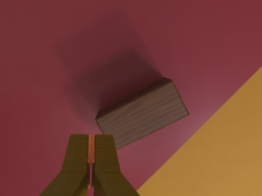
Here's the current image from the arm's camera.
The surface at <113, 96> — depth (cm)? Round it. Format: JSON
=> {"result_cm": 26}
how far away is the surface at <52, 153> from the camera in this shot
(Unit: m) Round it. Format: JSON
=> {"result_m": 0.26}
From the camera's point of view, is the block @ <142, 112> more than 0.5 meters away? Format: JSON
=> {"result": false}
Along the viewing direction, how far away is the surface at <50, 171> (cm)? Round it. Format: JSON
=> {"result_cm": 27}
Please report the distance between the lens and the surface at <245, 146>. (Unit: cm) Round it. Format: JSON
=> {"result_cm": 27}
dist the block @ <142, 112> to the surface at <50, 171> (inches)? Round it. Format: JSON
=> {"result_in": 5}
